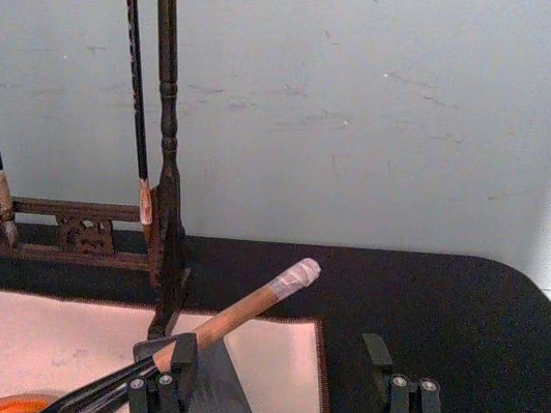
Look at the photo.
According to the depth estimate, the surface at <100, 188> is 50.5 cm from the camera.
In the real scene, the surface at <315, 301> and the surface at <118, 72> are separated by 32.6 cm, point to point.
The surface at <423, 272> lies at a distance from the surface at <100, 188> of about 40.1 cm.
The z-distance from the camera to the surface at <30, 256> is 34.9 cm.
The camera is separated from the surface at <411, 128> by 45.8 cm.
